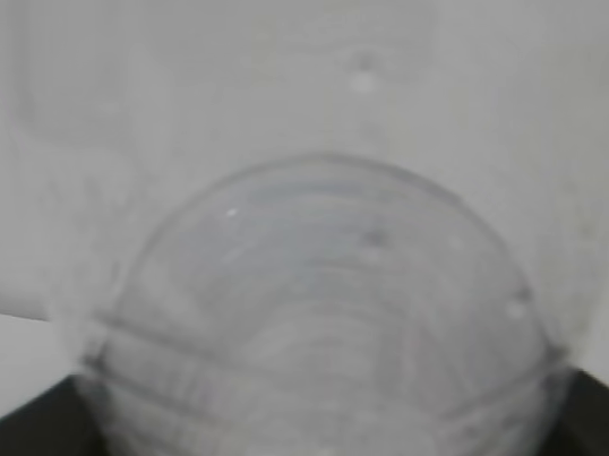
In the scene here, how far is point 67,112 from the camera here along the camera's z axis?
33.2 cm

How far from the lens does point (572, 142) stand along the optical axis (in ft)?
1.012

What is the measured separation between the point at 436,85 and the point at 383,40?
0.039 meters

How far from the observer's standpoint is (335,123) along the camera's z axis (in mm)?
311

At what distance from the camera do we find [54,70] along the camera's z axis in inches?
12.86

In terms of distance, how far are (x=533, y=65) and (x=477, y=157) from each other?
0.059 meters

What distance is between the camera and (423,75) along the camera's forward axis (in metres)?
0.306

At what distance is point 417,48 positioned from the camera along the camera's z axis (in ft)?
0.992

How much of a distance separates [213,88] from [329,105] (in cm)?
6.6

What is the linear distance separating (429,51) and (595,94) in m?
0.094

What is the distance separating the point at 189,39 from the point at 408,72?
12.3 cm

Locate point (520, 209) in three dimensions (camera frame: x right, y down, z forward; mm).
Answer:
(126, -11, 320)

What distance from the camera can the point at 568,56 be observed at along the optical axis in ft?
0.969

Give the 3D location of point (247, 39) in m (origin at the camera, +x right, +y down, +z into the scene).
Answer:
(-0.032, -0.105, 0.303)

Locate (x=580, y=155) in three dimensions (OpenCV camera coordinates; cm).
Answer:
(15.7, -4.1, 31.0)

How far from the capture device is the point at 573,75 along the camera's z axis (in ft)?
0.977

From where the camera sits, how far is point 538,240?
1.069ft

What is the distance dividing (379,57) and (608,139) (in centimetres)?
13.6
